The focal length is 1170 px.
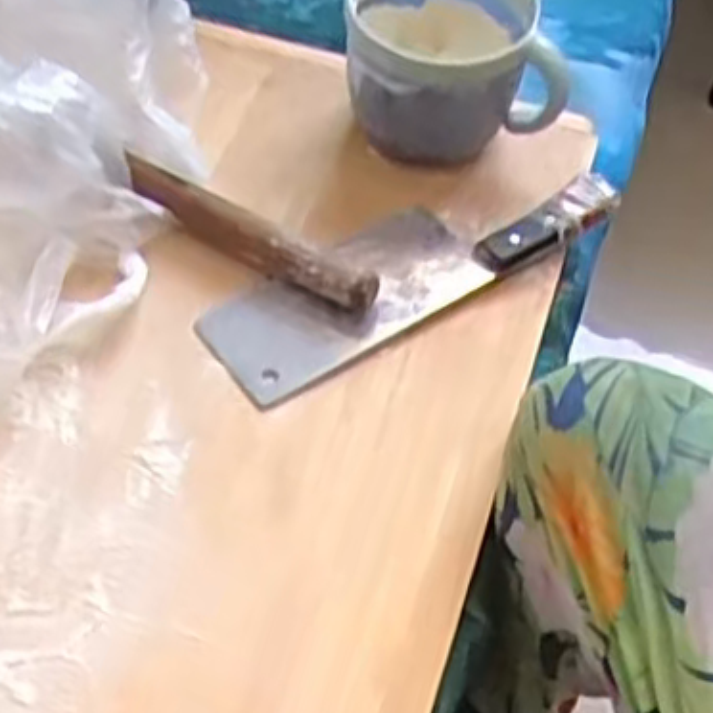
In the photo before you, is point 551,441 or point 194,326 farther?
point 194,326

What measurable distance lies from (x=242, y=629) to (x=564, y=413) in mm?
192

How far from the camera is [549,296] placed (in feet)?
2.386

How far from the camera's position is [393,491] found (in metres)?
0.631

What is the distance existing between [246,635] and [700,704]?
0.222 meters

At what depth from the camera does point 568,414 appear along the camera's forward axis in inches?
22.55

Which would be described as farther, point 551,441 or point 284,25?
point 284,25

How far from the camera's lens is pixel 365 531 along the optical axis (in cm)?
61.5

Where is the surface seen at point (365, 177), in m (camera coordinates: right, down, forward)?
(0.005, -0.116, 0.787)

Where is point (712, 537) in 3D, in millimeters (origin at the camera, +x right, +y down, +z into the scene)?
(153, 79, 502)

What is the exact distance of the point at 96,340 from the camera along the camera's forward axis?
26.52 inches

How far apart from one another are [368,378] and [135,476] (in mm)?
145

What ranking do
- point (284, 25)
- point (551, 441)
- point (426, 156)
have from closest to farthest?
1. point (551, 441)
2. point (426, 156)
3. point (284, 25)

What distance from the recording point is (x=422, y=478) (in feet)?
2.083

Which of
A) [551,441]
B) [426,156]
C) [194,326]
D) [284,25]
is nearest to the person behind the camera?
[551,441]

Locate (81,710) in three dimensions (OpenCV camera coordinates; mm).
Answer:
(-131, 169, 542)

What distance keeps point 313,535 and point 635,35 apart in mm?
506

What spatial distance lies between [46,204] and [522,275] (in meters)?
0.285

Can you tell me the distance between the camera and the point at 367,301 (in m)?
0.695

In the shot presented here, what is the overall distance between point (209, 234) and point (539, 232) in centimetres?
20.1

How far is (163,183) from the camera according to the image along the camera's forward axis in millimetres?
725

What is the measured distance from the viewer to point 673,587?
499mm

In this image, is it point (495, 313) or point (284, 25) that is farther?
point (284, 25)
